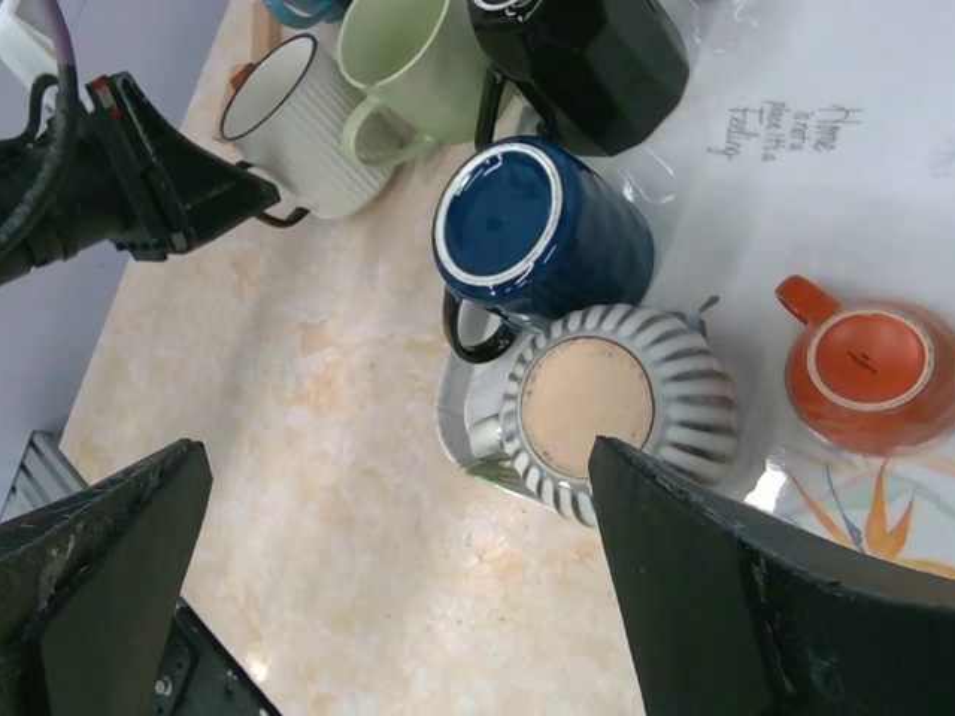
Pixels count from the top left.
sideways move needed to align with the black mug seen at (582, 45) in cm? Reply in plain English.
8.2 centimeters to the right or so.

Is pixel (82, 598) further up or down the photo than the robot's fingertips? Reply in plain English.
Pixel (82, 598) is further down in the photo.

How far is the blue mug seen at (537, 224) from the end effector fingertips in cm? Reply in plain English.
roughly 17.2 centimeters

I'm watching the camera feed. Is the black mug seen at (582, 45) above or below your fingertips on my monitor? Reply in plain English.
The black mug seen at (582, 45) appears above the fingertips in the picture.

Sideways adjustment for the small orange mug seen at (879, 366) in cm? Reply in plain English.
From here, 17.0 centimeters to the right.

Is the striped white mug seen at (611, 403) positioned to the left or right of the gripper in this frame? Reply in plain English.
right

